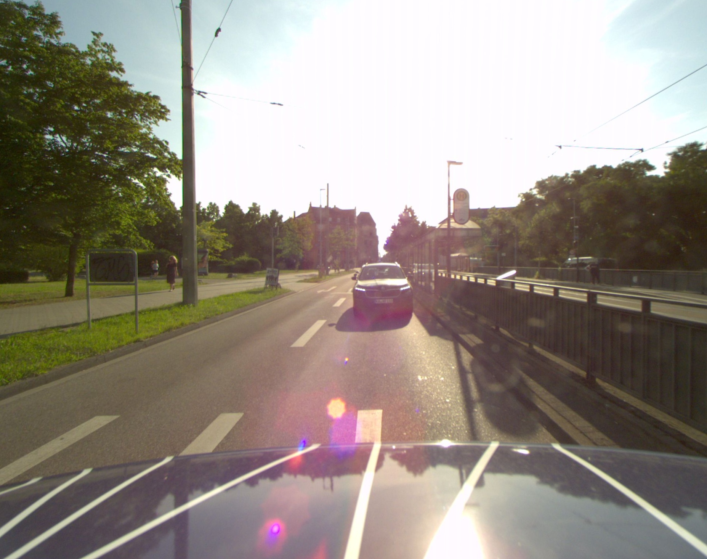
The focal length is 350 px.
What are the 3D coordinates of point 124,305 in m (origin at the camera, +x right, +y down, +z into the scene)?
(-7.88, 0.89, 12.81)

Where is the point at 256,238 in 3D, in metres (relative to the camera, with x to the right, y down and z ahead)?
(-18.36, -7.93, 68.64)

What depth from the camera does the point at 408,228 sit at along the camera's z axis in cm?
2776

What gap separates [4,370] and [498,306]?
7631 millimetres

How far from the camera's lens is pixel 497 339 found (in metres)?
6.10

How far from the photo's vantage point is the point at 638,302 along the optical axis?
13.8m

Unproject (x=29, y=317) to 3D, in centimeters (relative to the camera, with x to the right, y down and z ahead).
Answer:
(-872, 101, 1017)

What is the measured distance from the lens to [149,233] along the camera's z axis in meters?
50.8

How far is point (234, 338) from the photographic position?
8338 millimetres

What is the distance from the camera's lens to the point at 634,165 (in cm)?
2930

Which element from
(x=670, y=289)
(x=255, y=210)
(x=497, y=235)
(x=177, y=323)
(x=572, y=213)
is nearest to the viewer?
(x=177, y=323)

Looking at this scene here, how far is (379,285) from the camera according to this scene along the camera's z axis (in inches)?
409

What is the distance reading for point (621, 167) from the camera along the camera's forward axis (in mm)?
29343

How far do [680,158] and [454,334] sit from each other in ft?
104

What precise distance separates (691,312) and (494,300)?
998 cm

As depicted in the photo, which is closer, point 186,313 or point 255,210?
point 186,313

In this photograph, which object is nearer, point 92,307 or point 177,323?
point 177,323

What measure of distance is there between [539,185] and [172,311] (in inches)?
1840

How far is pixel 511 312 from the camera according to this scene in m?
5.44

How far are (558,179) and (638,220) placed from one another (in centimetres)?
1324

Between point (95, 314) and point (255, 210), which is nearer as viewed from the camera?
point (95, 314)

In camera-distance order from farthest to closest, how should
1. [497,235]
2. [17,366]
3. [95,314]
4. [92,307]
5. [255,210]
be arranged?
1. [255,210]
2. [497,235]
3. [92,307]
4. [95,314]
5. [17,366]

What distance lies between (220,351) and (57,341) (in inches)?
125
